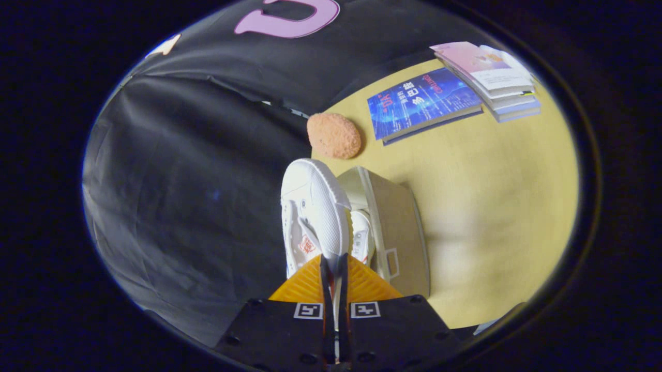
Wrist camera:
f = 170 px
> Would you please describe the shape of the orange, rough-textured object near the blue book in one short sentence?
It is a rounded, roughly oval lump.
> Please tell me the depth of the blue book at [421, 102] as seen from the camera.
11.1 inches
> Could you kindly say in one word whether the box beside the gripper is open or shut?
Open
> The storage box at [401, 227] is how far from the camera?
8.3 inches
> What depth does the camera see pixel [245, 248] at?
20.6 inches
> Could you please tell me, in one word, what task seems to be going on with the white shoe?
Packing
